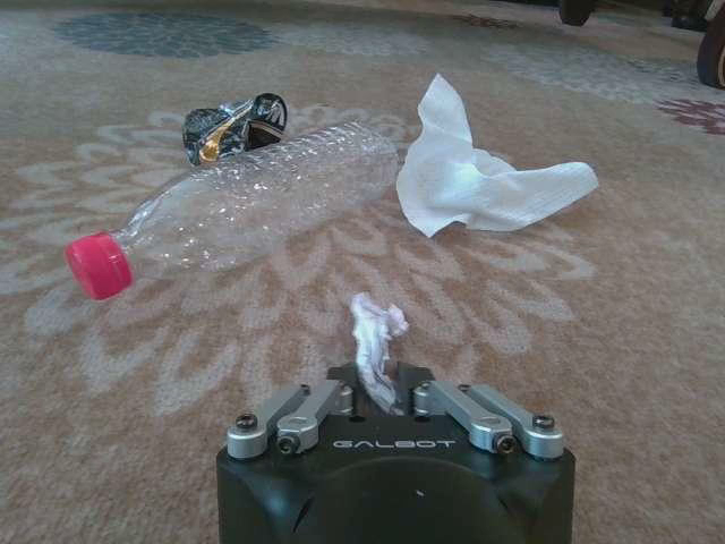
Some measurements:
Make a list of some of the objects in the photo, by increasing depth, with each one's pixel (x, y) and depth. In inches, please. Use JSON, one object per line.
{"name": "clear plastic bottle", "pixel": [223, 214], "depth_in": 10.0}
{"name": "crumpled black wrapper", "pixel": [209, 135], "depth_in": 14.9}

